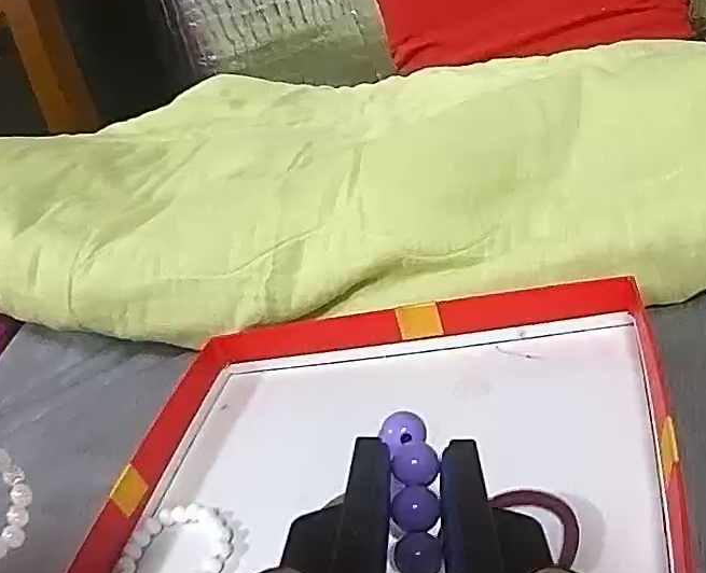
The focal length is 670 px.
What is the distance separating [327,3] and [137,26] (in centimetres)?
34.6

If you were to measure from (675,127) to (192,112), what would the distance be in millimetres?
533

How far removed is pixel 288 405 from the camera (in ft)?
1.268

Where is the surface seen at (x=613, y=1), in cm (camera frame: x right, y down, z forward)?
(31.2, -34.9, 70.9)

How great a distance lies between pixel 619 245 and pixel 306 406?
201 millimetres

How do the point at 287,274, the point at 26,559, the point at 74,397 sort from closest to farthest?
the point at 26,559 → the point at 287,274 → the point at 74,397

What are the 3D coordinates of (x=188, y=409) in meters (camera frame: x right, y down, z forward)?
(-0.102, 0.075, 0.394)

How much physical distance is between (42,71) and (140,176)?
485mm

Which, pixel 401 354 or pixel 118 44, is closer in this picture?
pixel 401 354

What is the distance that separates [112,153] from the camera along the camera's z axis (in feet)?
2.039

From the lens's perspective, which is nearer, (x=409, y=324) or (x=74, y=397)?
(x=409, y=324)

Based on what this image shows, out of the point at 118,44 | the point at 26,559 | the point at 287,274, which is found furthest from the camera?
the point at 118,44

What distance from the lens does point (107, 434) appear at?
0.429m

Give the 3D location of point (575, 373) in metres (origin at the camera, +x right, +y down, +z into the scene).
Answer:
(0.113, 0.045, 0.323)

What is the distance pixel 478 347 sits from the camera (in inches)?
14.51

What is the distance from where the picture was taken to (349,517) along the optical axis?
0.098 metres

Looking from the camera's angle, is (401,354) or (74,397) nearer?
(401,354)

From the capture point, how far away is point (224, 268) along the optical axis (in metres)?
0.432

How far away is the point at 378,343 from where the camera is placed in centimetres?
39.5

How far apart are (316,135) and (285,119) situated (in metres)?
0.080

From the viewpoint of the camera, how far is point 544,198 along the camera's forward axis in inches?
15.89

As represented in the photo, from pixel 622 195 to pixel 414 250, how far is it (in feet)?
0.430

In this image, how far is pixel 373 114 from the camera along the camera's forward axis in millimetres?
610
